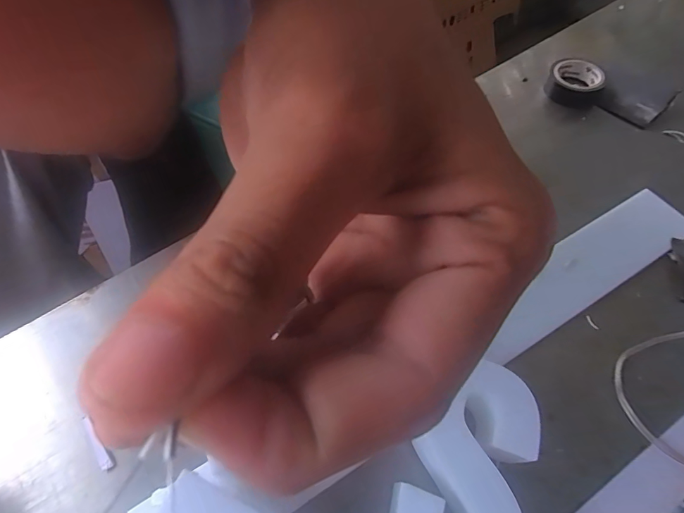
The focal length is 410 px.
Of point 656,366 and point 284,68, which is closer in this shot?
point 284,68

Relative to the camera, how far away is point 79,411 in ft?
0.900

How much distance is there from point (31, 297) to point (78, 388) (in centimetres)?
18.1

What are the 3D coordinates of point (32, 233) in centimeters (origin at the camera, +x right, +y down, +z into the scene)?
(-29.4, -2.2, 38.5)

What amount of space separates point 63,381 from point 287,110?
0.303 metres

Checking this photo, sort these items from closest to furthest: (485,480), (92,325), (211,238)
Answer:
(211,238) < (485,480) < (92,325)

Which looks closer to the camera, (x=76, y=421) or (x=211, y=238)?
(x=211, y=238)

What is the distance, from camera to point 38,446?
25.9 cm

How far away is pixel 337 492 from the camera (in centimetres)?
22.5

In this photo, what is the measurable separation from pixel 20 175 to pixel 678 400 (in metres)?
0.532

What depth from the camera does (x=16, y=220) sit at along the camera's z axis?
1.226 ft

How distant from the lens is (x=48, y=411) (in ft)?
0.883

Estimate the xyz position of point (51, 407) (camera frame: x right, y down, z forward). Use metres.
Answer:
(-0.195, 0.101, 0.271)

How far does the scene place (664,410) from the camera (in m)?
0.263

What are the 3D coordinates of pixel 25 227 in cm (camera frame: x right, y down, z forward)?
(-29.7, -2.7, 38.0)

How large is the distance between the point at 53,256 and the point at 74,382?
189 mm

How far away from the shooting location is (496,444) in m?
0.217

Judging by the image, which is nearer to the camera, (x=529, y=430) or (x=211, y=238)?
(x=211, y=238)

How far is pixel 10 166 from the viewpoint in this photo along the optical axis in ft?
1.123

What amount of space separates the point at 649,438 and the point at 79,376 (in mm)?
374

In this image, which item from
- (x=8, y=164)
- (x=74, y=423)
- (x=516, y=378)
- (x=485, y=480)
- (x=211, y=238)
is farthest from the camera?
(x=8, y=164)

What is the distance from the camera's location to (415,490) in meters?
0.204
